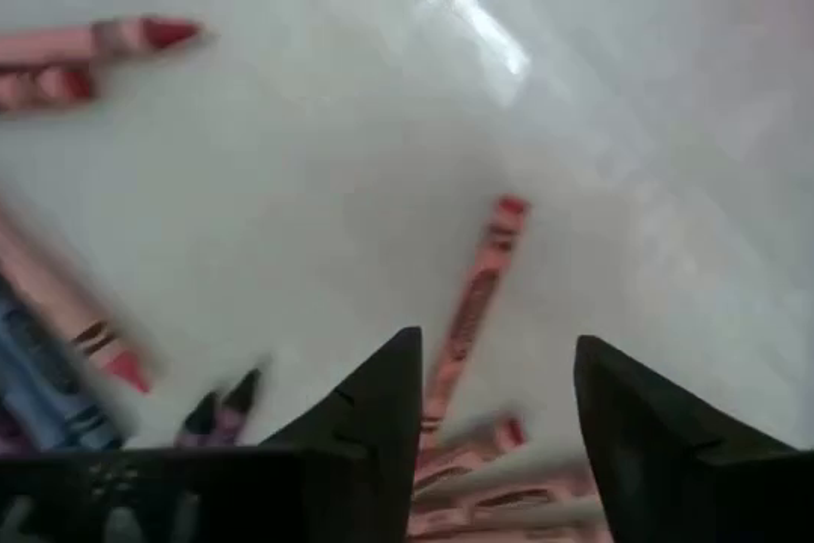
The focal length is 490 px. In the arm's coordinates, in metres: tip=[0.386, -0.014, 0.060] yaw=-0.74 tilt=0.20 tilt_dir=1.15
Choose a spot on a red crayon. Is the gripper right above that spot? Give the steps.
Red crayon: at (53, 88)
Going straight down, the gripper lands at: (496, 307)
Offset right in the image ~ -0.117 m
Offset up in the image ~ 0.063 m
Image right, in the arm's axes = (cos(yaw), sin(yaw)) = (cos(-0.74), sin(-0.74)) = (0.738, -0.674)
Image up, in the arm's axes = (-sin(yaw), cos(yaw)) = (0.674, 0.738)
Move = offset right * image right + offset up * image up = -0.117 * (0.738, -0.674) + 0.063 * (0.674, 0.738) = (-0.044, 0.125) m
Goal = tip + move = (0.386, -0.014) + (-0.044, 0.125) = (0.342, 0.111) m
Length of the move = sqrt((-0.044)**2 + 0.125**2) = 0.133 m
Lined up (within 0.02 m)? 0.133 >= 0.02, so no
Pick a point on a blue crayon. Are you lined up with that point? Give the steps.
Blue crayon: at (39, 356)
Going straight down, the gripper lands at: (496, 307)
Offset right in the image ~ -0.134 m
Offset up in the image ~ -0.011 m
Image right, in the arm's axes = (cos(yaw), sin(yaw)) = (cos(-0.74), sin(-0.74)) = (0.738, -0.674)
Image up, in the arm's axes = (-sin(yaw), cos(yaw)) = (0.674, 0.738)
Move = offset right * image right + offset up * image up = -0.134 * (0.738, -0.674) + (-0.011) * (0.674, 0.738) = (-0.106, 0.082) m
Goal = tip + move = (0.386, -0.014) + (-0.106, 0.082) = (0.280, 0.068) m
Length of the move = sqrt((-0.106)**2 + 0.082**2) = 0.134 m
Lined up (within 0.02 m)? 0.134 >= 0.02, so no
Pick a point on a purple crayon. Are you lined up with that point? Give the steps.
Purple crayon: at (237, 401)
Going straight down, the gripper lands at: (496, 307)
Offset right in the image ~ -0.083 m
Offset up in the image ~ -0.030 m
Image right, in the arm's axes = (cos(yaw), sin(yaw)) = (cos(-0.74), sin(-0.74)) = (0.738, -0.674)
Image up, in the arm's axes = (-sin(yaw), cos(yaw)) = (0.674, 0.738)
Move = offset right * image right + offset up * image up = -0.083 * (0.738, -0.674) + (-0.030) * (0.674, 0.738) = (-0.081, 0.034) m
Goal = tip + move = (0.386, -0.014) + (-0.081, 0.034) = (0.305, 0.020) m
Length of the move = sqrt((-0.081)**2 + 0.034**2) = 0.088 m
Lined up (within 0.02 m)? 0.088 >= 0.02, so no
